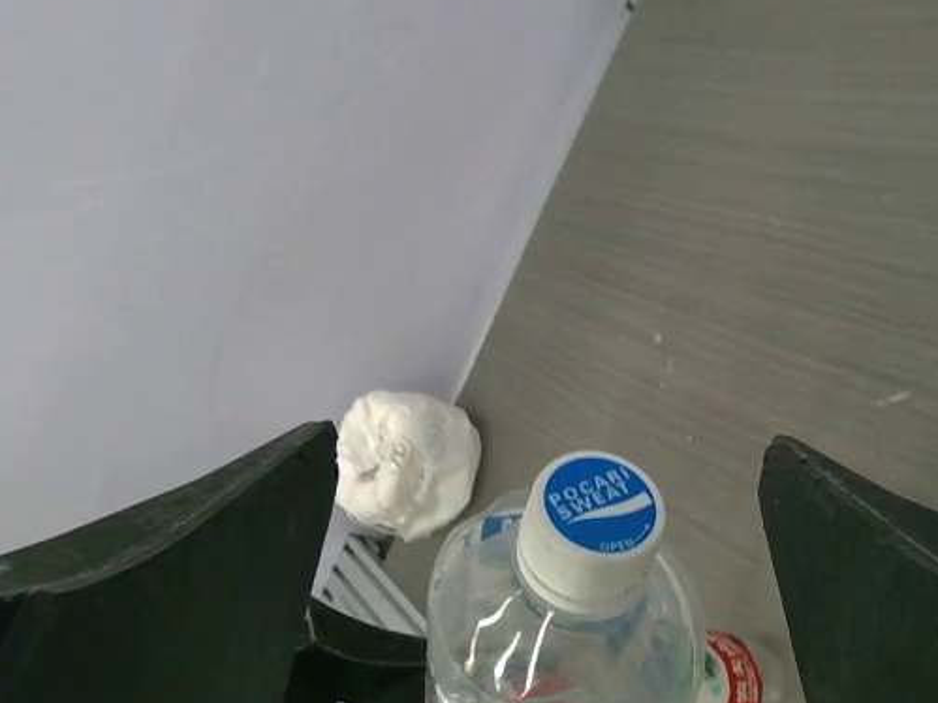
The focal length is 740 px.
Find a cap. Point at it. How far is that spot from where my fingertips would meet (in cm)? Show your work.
Where the fingertips would meet: pixel (543, 449), depth ≈ 14.9 cm
Cap: pixel (589, 534), depth ≈ 14.9 cm
Forward = object depth − fingertip depth = 14.9 − 14.9 = 0.0 cm
Right of the fingertips ≈ 0.9 cm
Down from the fingertips ≈ 1.7 cm
Total distance = √(forward² + right² + down²) = √(0.0² + 0.9² + 1.7²) = 1.9 cm
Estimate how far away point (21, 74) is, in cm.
54.0
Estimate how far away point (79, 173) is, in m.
0.582
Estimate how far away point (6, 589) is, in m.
0.068
